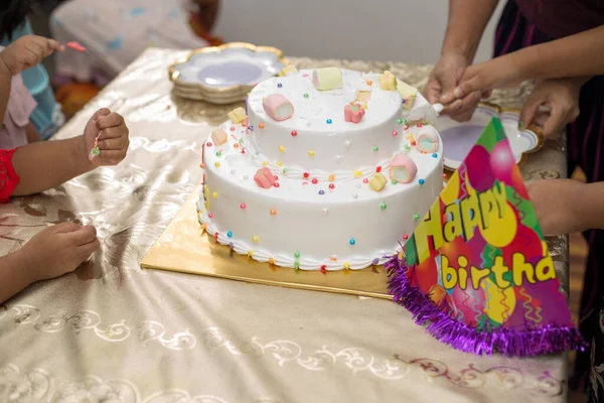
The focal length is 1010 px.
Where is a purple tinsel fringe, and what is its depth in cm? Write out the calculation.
Pixel: (475, 337)
Endpoints: (389, 290), (582, 349)
Span in pixels = sqrt((582 - 389)^2 + (349 - 290)^2) = 202 px
Real span ≈ 18.8 cm
Depth = focal length * real span / span in pixels = 1010 * 18.8 / 202 = 94.0 cm
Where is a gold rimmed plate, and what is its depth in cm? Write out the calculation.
Pixel: (224, 71)
Endpoints: (171, 81), (285, 59)
Span in pixels = sqrt((285 - 171)^2 + (81 - 59)^2) = 116 px
Real span ≈ 16.5 cm
Depth = focal length * real span / span in pixels = 1010 * 16.5 / 116 = 143.7 cm
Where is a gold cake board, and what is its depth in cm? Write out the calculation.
Pixel: (244, 268)
Endpoints: (157, 242), (391, 296)
Span in pixels = sqrt((391 - 157)^2 + (296 - 242)^2) = 240 px
Real span ≈ 25.1 cm
Depth = focal length * real span / span in pixels = 1010 * 25.1 / 240 = 105.6 cm
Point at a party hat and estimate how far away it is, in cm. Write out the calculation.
Pixel: (485, 263)
Endpoints: (465, 158), (503, 354)
Span in pixels = sqrt((503 - 465)^2 + (354 - 158)^2) = 200 px
Real span ≈ 18.1 cm
Depth = focal length * real span / span in pixels = 1010 * 18.1 / 200 = 91.4 cm
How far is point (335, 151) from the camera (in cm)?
102.1
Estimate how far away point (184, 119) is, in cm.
136.6
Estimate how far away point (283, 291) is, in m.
1.022
